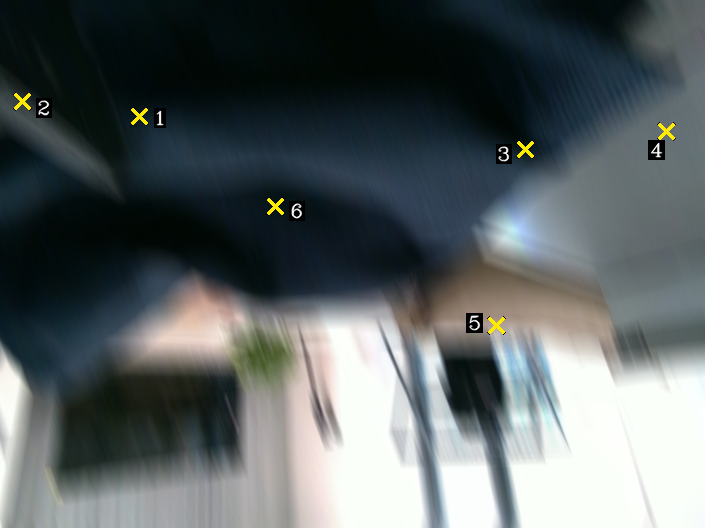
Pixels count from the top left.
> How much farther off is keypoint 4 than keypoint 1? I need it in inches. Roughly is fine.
6 inches
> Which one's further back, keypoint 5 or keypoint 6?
keypoint 5
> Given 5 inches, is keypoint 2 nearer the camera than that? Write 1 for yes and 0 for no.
1
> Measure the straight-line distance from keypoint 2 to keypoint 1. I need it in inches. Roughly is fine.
1 inch
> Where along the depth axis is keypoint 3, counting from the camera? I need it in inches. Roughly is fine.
3 inches
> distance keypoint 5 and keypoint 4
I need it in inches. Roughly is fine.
22 inches
